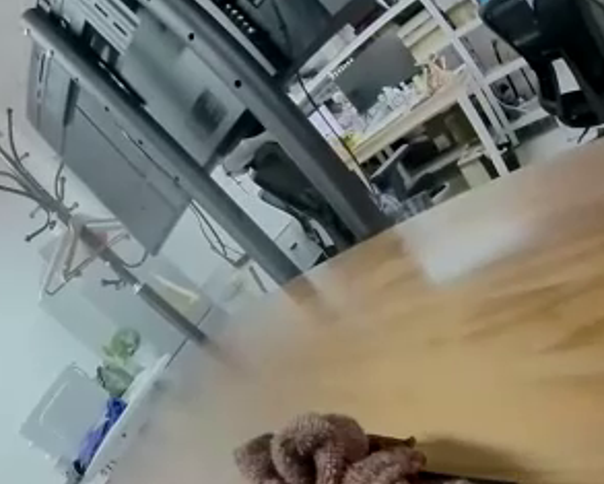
relative depth pixel (382, 289) wrt the cloth at (339, 478): 8.5 inches.
more remote of pixel (427, 112) and pixel (411, 334): Pixel (427, 112).
farther target (pixel (330, 408), pixel (516, 371)): Pixel (330, 408).
pixel (159, 415) distance from viewpoint: 21.5 inches.
pixel (417, 330) distance to camera: 7.7 inches.
true distance the cloth at (339, 478) to pixel (516, 371): 4.1 inches.
pixel (159, 415) → pixel (427, 112) length: 77.1 inches.
